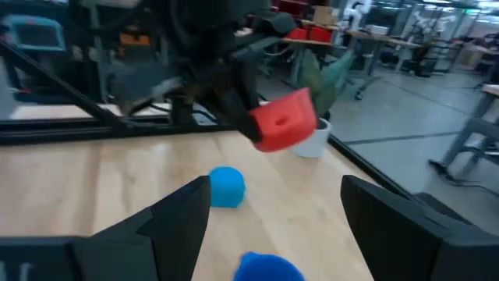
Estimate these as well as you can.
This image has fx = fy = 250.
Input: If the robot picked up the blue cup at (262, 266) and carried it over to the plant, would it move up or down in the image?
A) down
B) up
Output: B
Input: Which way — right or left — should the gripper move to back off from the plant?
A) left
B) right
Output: A
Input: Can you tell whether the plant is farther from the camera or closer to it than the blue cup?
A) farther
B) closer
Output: A
